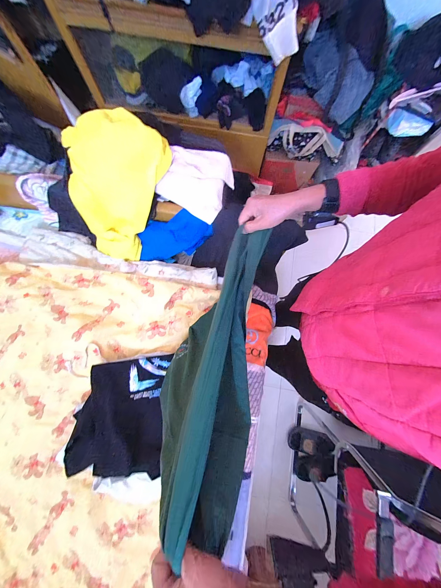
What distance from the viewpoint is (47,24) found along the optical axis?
948 millimetres

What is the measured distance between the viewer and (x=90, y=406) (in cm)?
58.6

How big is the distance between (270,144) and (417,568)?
76.66 inches

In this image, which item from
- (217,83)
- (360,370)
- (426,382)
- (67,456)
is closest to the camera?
(426,382)

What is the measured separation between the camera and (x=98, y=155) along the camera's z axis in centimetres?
60.7

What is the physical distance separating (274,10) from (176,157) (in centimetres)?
54.7

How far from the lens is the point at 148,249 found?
0.730 metres

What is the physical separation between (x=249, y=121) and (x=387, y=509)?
1673mm

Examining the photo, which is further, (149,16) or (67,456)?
(149,16)

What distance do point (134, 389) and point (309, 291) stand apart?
600 mm

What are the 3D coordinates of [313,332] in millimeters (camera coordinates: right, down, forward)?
(166, 69, 355)

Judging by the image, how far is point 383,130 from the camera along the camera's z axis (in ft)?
3.525

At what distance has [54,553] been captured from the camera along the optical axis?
1.942ft

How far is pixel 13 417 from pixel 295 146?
1696mm

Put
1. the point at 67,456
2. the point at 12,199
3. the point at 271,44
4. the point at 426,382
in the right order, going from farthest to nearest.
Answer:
1. the point at 12,199
2. the point at 271,44
3. the point at 67,456
4. the point at 426,382

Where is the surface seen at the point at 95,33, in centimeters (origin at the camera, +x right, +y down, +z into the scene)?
(-48.0, -100.0, 76.4)

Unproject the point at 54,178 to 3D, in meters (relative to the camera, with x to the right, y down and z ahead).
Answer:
(-0.600, -0.419, 0.729)

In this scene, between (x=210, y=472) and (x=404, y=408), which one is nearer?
(x=404, y=408)

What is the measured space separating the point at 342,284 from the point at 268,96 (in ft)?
4.062

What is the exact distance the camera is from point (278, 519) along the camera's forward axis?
107.1 cm

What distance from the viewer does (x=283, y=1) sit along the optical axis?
23.84 inches

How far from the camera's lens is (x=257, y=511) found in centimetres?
111.1

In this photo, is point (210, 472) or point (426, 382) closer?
point (426, 382)
